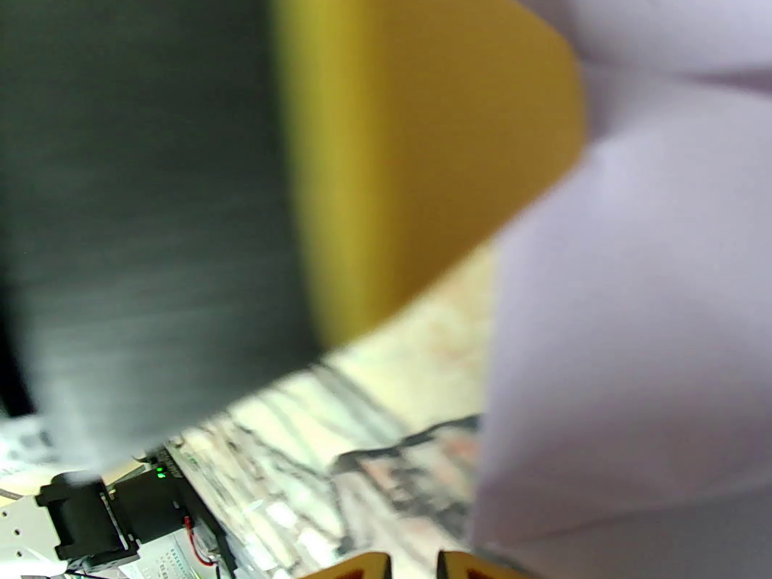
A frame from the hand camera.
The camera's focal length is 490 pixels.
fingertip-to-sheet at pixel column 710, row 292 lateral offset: Right: 3 centimetres
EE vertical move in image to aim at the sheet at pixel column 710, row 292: Up
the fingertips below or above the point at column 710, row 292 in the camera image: Below
